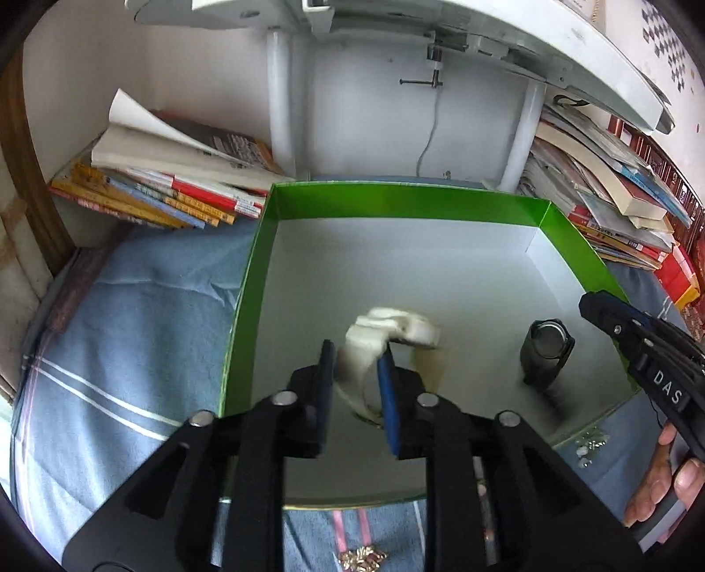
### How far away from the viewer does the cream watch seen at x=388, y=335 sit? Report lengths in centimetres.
11.4 centimetres

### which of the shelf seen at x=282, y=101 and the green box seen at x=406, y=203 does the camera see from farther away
the shelf

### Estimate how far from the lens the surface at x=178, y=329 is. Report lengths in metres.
0.184 metres

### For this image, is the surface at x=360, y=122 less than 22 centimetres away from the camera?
no

